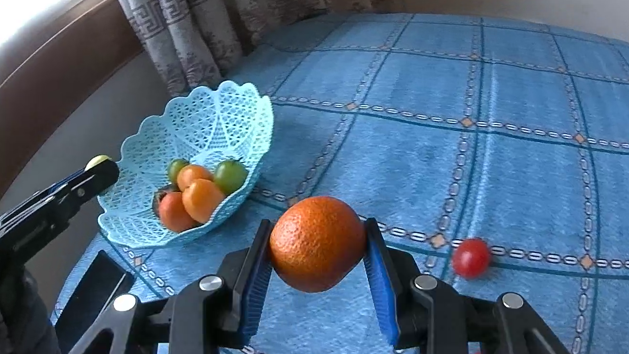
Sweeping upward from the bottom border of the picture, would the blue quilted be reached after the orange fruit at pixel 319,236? yes
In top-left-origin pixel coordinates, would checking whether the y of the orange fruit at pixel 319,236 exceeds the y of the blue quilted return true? yes
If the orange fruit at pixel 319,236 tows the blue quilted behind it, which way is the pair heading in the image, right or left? left
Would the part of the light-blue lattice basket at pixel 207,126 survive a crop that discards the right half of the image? yes
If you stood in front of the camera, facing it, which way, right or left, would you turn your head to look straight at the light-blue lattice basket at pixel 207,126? right
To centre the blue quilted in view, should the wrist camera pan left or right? right
